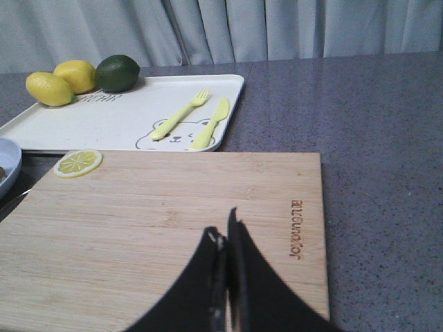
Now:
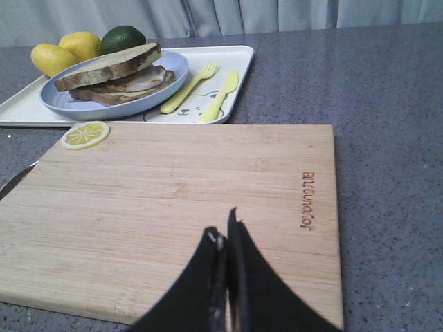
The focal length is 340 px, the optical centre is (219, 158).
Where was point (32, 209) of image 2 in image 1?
[23, 239]
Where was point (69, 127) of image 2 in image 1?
[63, 155]
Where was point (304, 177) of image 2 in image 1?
[292, 205]
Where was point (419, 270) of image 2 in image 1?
[405, 298]
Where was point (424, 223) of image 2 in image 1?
[409, 251]
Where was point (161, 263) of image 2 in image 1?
[152, 293]
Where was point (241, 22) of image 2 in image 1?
[232, 51]
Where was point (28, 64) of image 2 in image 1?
[22, 91]
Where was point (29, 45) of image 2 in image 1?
[24, 72]
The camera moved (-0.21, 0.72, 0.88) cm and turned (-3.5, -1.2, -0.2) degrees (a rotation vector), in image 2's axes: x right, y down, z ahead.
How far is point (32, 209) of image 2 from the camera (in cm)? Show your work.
Same point in image 1: (23, 239)
Lens distortion: small
Corrected for the turn = (23, 239) rotated by (3.5, 1.2, 0.2) degrees = (34, 216)
Shift in y = 216 - 209 = 7 px, too small to triangulate
Estimated depth ≈ 33.0 cm
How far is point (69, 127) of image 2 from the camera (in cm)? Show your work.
Same point in image 1: (63, 155)
Lens distortion: small
Corrected for the turn = (63, 155) rotated by (3.5, 1.2, 0.2) degrees = (71, 134)
Shift in y = 134 - 127 = 7 px, too small to triangulate
Estimated depth ≈ 48.9 cm
